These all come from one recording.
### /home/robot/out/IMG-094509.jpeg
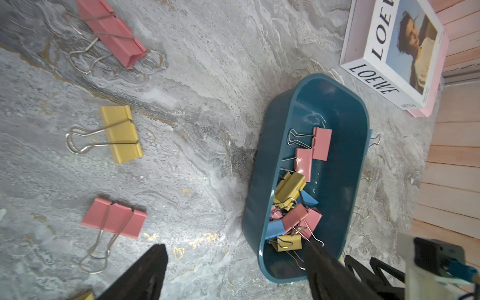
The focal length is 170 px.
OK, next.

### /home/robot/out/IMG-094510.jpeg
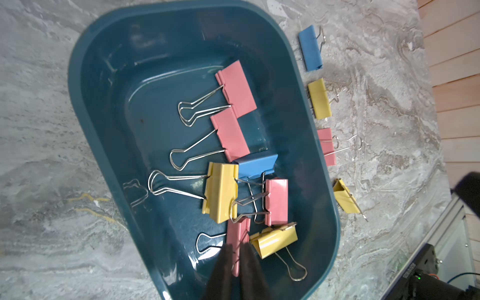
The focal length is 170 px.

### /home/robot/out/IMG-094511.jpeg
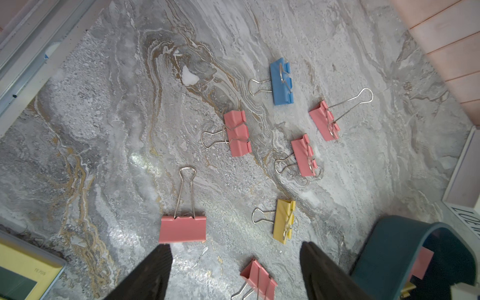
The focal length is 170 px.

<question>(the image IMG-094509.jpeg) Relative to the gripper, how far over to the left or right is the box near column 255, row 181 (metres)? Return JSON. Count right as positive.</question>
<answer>{"right_m": 0.027}</answer>
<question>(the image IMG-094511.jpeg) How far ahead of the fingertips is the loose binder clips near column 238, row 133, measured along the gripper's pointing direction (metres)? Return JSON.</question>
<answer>{"answer_m": 0.124}</answer>
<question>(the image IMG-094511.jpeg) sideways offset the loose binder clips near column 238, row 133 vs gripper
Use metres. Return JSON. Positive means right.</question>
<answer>{"right_m": 0.003}</answer>
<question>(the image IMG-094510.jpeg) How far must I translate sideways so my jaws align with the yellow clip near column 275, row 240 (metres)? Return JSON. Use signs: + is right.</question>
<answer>{"right_m": 0.044}</answer>
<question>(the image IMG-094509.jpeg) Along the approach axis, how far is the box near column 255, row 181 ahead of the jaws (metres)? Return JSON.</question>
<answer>{"answer_m": 0.124}</answer>
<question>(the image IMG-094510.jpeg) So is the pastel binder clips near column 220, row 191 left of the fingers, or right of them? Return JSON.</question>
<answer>{"answer": "left"}</answer>
